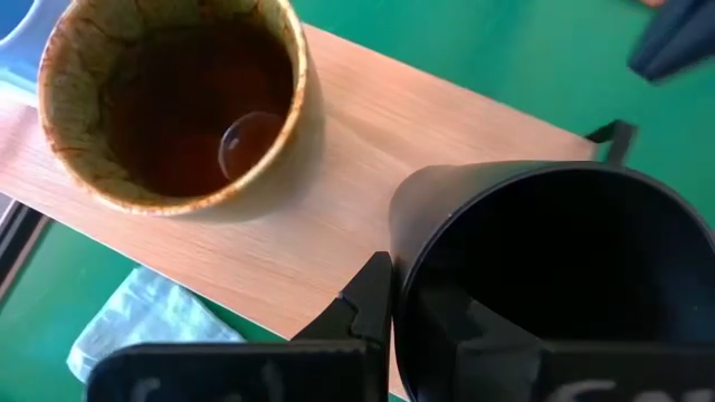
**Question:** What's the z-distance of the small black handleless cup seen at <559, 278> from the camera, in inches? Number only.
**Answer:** 5.4

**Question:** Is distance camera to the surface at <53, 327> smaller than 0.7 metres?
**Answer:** Yes

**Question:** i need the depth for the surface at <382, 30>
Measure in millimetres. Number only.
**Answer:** 415

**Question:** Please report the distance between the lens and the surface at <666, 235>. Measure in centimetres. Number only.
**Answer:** 9.8

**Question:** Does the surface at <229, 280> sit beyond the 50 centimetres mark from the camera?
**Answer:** No

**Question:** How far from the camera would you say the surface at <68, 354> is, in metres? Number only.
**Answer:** 0.379

